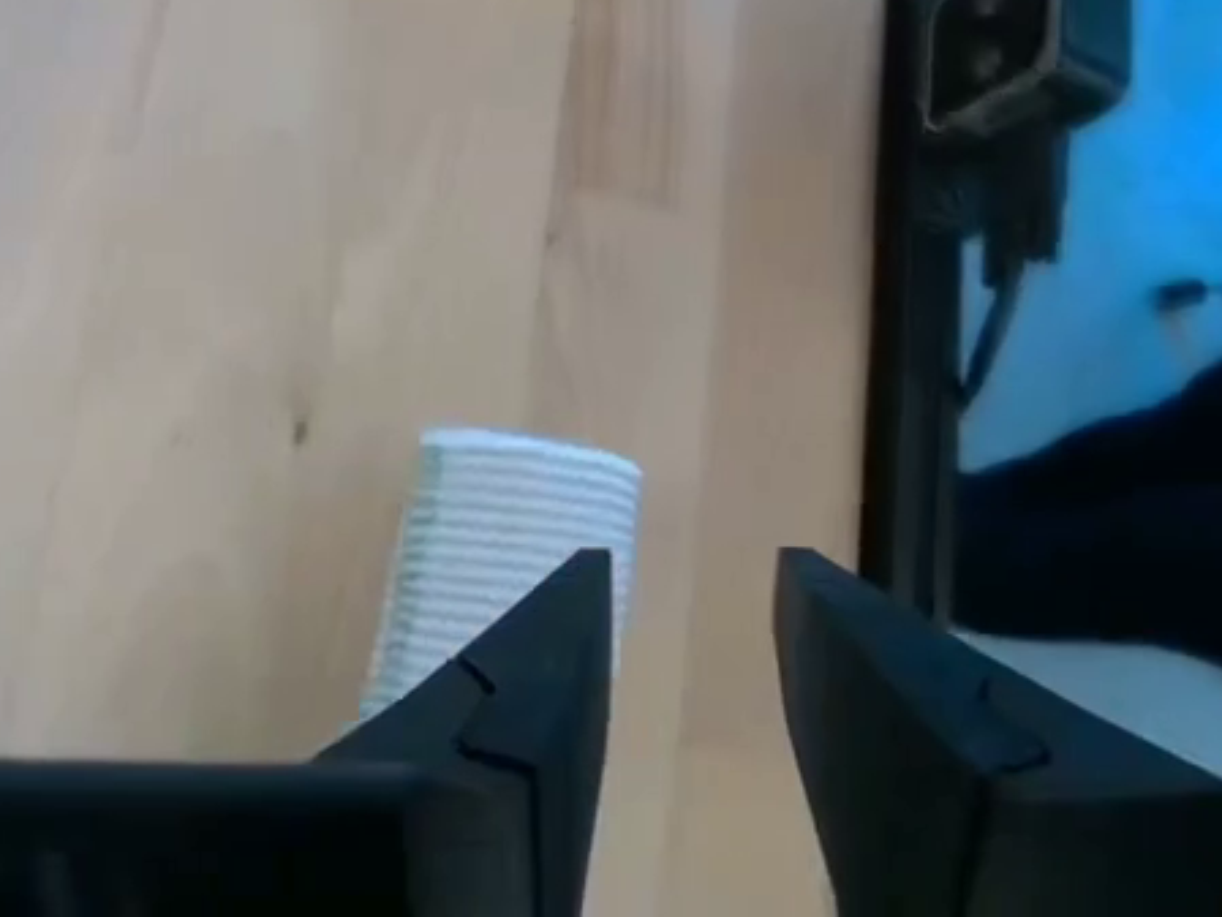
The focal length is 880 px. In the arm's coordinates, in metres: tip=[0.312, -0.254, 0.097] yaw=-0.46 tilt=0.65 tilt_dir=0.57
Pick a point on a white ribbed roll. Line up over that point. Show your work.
White ribbed roll: at (496, 551)
Going straight down, the gripper lands at: (478, 600)
Offset right in the picture ≈ -0.006 m (measured parallel to the ground, though from here the point appears right of the landing spot)
Offset up in the picture ≈ 0.008 m
Picture right, in the arm's axes = (cos(yaw), sin(yaw)) = (cos(-0.46), sin(-0.46)) = (0.896, -0.444)
Picture up, in the arm's axes = (-sin(yaw), cos(yaw)) = (0.444, 0.896)
Move = offset right · picture right + offset up · picture up = -0.006 · (0.896, -0.444) + 0.008 · (0.444, 0.896) = (-0.002, 0.010) m
New position = tip + move = (0.312, -0.254) + (-0.002, 0.010) = (0.310, -0.244) m
Distance to move = √((-0.002)² + 0.010²) = 0.010 m
Lined up before moving (within 0.02 m)? 0.010 < 0.02, so yes
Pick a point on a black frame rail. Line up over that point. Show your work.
Black frame rail: at (921, 346)
Going straight down, the gripper lands at: (478, 600)
Offset right in the picture ≈ 0.120 m
Offset up in the picture ≈ 0.068 m
Picture right, in the arm's axes = (cos(yaw), sin(yaw)) = (cos(-0.46), sin(-0.46)) = (0.896, -0.444)
Picture up, in the arm's axes = (-sin(yaw), cos(yaw)) = (0.444, 0.896)
Move = offset right · picture right + offset up · picture up = 0.120 · (0.896, -0.444) + 0.068 · (0.444, 0.896) = (0.138, 0.008) m
New position = tip + move = (0.312, -0.254) + (0.138, 0.008) = (0.450, -0.246) m
Distance to move = √(0.138² + 0.008²) = 0.138 m
Lined up before moving (within 0.02 m)? 0.138 ≥ 0.02, so no
